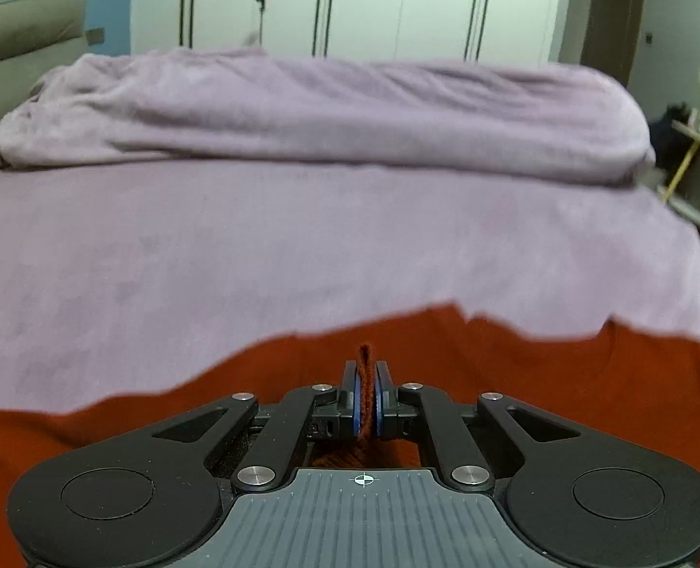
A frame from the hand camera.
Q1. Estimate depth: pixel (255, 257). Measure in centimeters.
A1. That's 32.4cm.

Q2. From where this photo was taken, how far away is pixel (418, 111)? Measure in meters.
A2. About 0.558m from the camera.

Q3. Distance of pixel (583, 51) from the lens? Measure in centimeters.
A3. About 247.0cm from the camera.

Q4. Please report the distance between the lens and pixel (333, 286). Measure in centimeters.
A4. Roughly 29.8cm from the viewpoint.

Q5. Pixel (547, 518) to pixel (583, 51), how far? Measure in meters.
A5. Straight line: 4.030m.

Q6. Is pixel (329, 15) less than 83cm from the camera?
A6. nope

